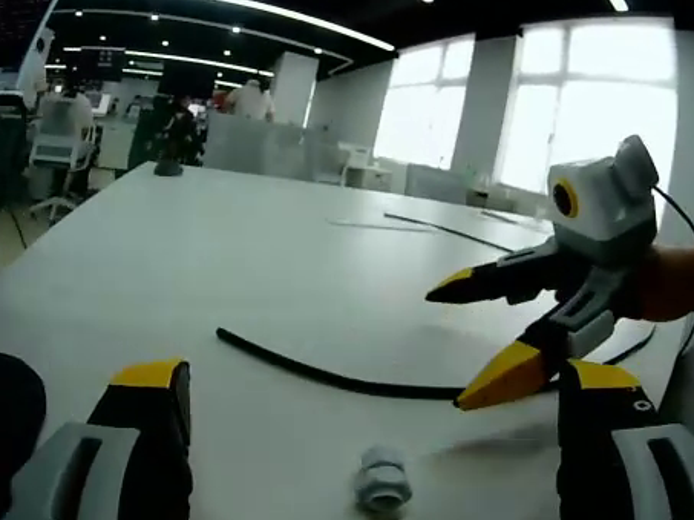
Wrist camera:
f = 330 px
**Question:** Can the camera see the gland right now? (Y/N)
**Answer:** Y

**Question:** Please determine whether the spot at [601, 198] is closer to the camera than the spot at [630, 128]. (Y/N)
**Answer:** Y

